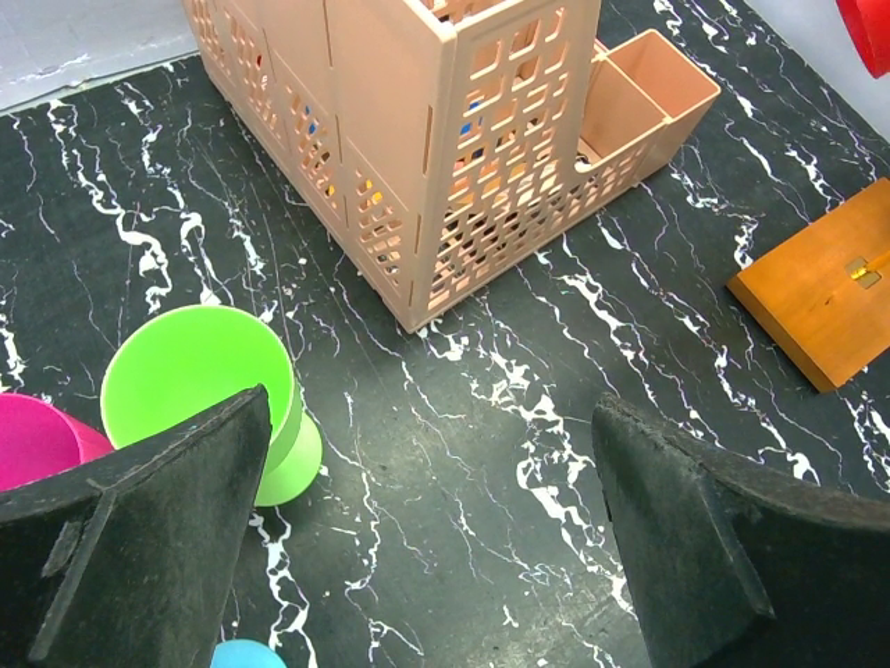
Operator: Is the horizontal gap from the green cup at (192, 355) to the left edge bigger than half the image width?
Robot: No
Operator: If one person said the magenta cup at (45, 441) is left of the green cup at (192, 355) and another said the green cup at (192, 355) is left of the magenta cup at (45, 441), which claim would be right, the second claim or the first claim?
Robot: The first claim
